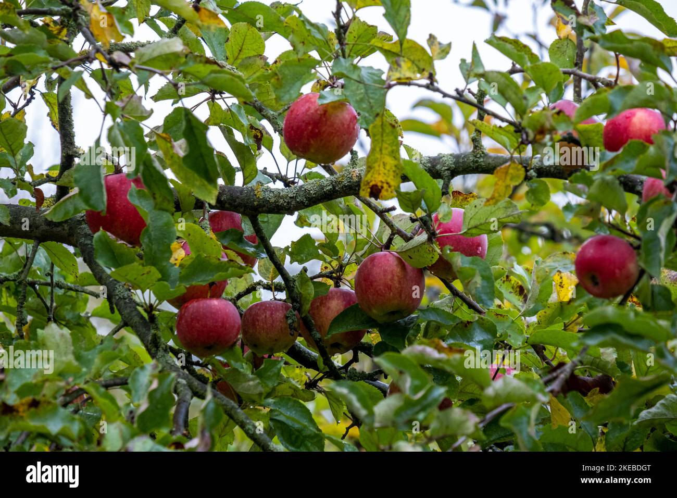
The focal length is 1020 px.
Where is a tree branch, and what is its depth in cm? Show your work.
Location: (293, 295)
Edges: (252, 216), (337, 377)
Size in the image = √((337 - 252)² + (377 - 216)²) = 182 px
Physical size ≈ 19.0 cm
Distance from the camera = focal length · physical size / size in the image = 1020 · 19.0 / 182 = 106.5 cm
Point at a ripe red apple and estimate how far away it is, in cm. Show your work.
Location: (320, 129)
Edges: (284, 123), (358, 134)
Size in the image = √((358 - 284)² + (134 - 123)²) = 75 px
Physical size ≈ 7.5 cm
Distance from the camera = focal length · physical size / size in the image = 1020 · 7.5 / 75 = 102.0 cm
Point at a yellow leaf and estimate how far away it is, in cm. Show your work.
Location: (383, 160)
Edges: (378, 198), (387, 114)
Size in the image = √((387 - 378)² + (198 - 114)²) = 84 px
Physical size ≈ 7.5 cm
Distance from the camera = focal length · physical size / size in the image = 1020 · 7.5 / 84 = 91.1 cm
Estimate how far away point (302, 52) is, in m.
0.94
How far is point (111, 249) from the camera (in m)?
0.93
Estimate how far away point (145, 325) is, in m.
0.95
